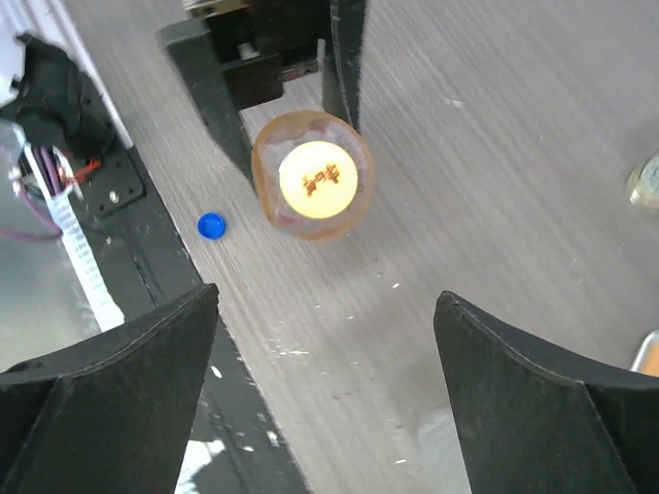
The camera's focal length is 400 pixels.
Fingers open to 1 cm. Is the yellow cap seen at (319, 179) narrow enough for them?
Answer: no
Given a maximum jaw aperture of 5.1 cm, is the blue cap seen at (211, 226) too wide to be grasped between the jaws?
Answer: no
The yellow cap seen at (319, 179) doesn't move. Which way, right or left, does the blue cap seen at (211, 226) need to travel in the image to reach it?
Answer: right
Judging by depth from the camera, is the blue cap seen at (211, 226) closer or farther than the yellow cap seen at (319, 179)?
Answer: farther
